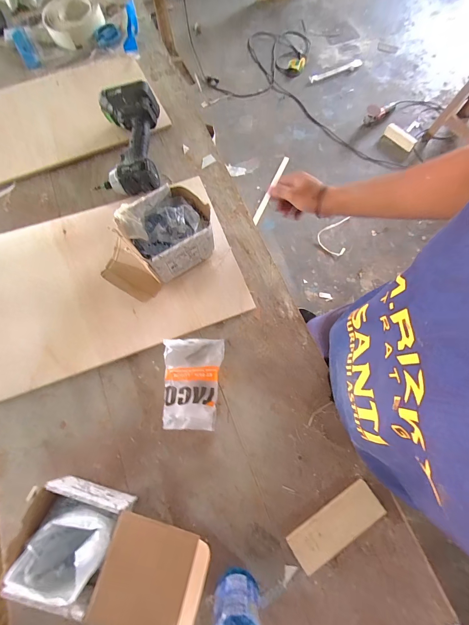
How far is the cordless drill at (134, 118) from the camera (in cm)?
64.1
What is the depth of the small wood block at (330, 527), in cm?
43.8
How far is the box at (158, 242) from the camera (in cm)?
55.8
